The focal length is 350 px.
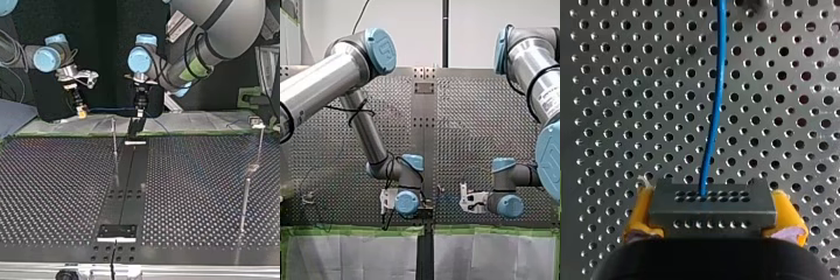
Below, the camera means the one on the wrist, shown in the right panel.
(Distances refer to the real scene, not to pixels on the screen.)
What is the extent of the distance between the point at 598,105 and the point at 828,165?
0.221m

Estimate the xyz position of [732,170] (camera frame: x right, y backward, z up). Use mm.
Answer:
(30, -326, -29)

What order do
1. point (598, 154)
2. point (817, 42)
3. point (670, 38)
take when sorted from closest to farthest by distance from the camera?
point (817, 42)
point (670, 38)
point (598, 154)

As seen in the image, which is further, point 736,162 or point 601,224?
point 601,224

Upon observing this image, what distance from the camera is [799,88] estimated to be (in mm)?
303

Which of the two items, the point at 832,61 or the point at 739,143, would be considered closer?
the point at 832,61

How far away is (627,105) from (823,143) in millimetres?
183

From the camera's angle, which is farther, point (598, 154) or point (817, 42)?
point (598, 154)

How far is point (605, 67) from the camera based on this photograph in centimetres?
33.1

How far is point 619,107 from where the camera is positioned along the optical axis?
1.099ft

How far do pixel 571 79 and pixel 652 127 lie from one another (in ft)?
0.296

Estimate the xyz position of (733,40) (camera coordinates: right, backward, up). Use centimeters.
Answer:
(2.9, -30.6, 8.6)

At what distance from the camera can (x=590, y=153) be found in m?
0.353

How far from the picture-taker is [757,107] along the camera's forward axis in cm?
31.2

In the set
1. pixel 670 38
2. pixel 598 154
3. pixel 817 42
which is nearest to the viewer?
pixel 817 42

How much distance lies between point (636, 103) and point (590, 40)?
0.070 meters

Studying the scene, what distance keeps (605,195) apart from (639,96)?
10.7 cm

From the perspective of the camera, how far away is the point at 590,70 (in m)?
0.334

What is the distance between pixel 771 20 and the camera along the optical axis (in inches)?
11.72

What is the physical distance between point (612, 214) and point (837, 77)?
249 mm

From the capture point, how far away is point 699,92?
0.319 m

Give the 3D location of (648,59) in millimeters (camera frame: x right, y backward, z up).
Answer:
(-47, -322, 73)

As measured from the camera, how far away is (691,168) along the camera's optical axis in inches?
13.10
